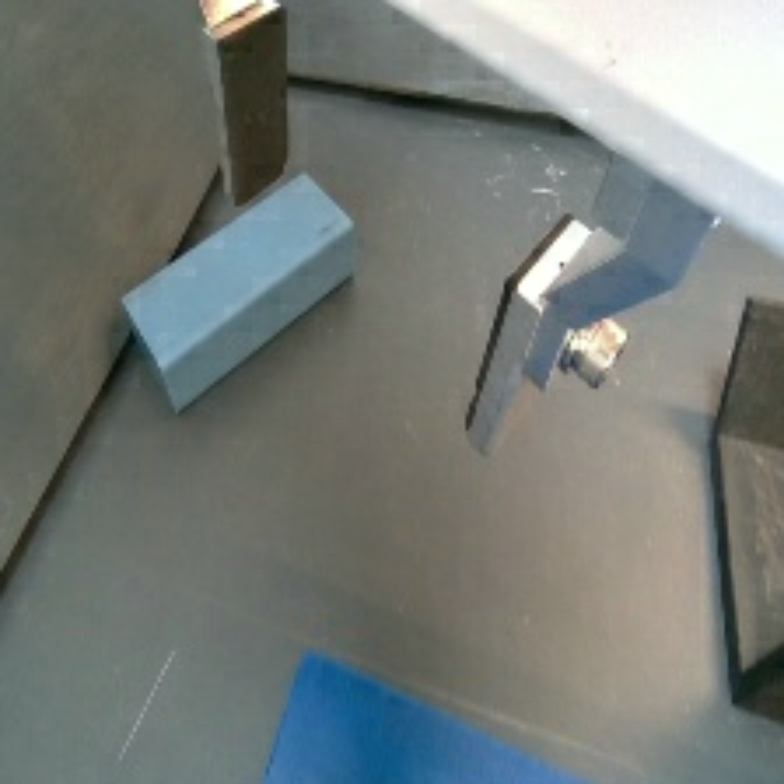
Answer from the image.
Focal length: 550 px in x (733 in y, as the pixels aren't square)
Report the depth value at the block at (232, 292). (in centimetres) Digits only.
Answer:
24
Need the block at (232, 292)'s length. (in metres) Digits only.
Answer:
0.10
